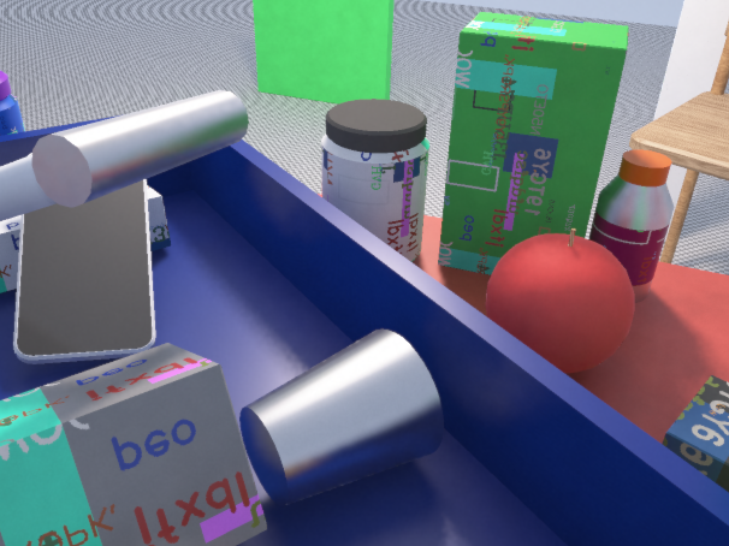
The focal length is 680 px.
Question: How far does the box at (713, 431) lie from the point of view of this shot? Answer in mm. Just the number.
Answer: 337

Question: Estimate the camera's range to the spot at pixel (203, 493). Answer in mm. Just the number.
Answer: 254

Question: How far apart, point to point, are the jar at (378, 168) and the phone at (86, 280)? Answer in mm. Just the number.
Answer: 195

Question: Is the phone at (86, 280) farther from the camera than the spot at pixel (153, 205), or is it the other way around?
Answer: spot at pixel (153, 205)

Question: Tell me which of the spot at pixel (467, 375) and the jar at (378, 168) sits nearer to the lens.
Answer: spot at pixel (467, 375)

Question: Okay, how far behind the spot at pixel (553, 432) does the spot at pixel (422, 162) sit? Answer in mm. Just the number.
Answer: 173

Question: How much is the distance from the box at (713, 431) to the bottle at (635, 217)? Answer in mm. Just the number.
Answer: 150

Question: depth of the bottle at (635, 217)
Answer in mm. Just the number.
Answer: 433

